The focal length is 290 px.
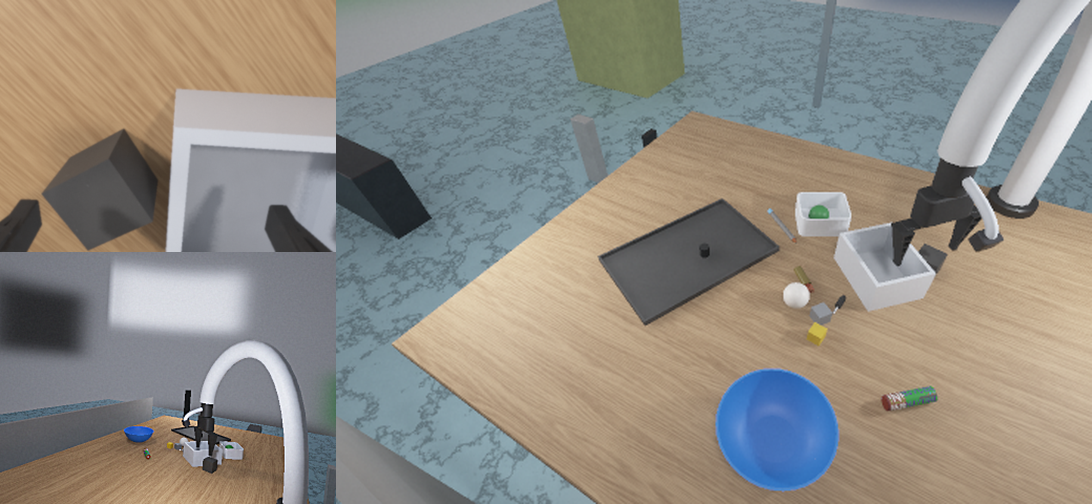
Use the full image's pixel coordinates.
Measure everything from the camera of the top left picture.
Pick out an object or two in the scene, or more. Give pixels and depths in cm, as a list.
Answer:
- block (104, 191): 14.2 cm
- bin (314, 187): 18.0 cm

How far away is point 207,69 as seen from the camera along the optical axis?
16.0 cm

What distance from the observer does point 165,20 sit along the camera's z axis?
0.152 metres

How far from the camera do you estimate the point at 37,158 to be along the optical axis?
7.22 inches

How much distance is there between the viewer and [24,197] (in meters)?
0.194

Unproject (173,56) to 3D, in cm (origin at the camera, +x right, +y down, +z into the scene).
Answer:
(0.3, -3.8, 15.8)

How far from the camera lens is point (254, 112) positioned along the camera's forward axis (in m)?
0.128

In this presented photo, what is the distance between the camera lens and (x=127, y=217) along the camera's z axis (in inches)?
5.78

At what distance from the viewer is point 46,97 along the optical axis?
169mm

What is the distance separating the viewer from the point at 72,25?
6.08 inches
